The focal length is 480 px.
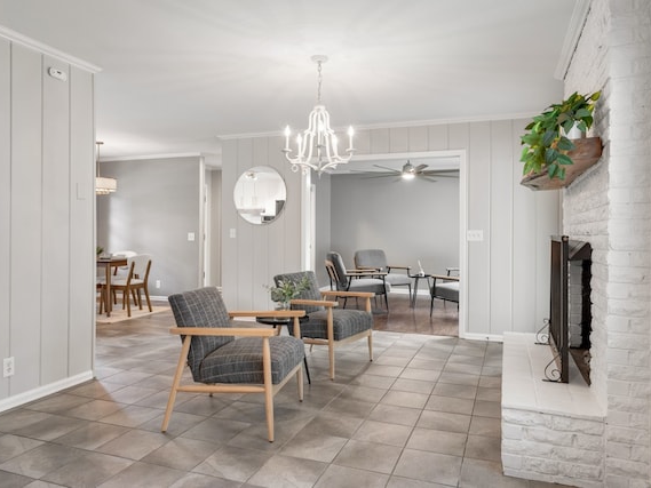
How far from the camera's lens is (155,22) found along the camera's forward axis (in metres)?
2.93

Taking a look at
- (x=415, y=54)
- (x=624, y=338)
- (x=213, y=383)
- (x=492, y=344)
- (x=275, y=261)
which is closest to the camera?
(x=624, y=338)

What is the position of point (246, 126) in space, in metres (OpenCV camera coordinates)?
(-0.92, -1.37, 5.55)

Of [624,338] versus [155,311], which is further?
[155,311]

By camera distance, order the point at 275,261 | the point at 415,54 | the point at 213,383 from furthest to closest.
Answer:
the point at 275,261 → the point at 415,54 → the point at 213,383

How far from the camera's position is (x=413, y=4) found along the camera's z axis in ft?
8.68

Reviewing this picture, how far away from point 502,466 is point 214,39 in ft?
9.87

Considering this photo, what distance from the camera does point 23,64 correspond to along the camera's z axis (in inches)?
124

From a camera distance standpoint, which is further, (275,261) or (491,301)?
(275,261)

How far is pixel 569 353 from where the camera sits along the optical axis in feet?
9.05

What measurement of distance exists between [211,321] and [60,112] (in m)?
1.92

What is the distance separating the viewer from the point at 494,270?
4996 mm

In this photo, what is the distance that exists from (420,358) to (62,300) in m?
2.94

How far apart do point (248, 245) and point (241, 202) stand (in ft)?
1.77

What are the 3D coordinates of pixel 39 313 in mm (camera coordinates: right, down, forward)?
(-1944, 475, 3267)

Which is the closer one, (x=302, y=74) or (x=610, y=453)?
(x=610, y=453)

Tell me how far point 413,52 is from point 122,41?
1.98 metres

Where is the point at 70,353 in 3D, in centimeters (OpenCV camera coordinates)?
(-186, 80, 351)

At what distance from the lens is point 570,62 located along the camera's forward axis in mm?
3354

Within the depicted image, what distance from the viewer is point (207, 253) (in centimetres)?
837

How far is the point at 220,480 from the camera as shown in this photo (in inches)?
84.1

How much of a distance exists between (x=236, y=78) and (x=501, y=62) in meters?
2.08

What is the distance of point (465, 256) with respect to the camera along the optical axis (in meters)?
5.10
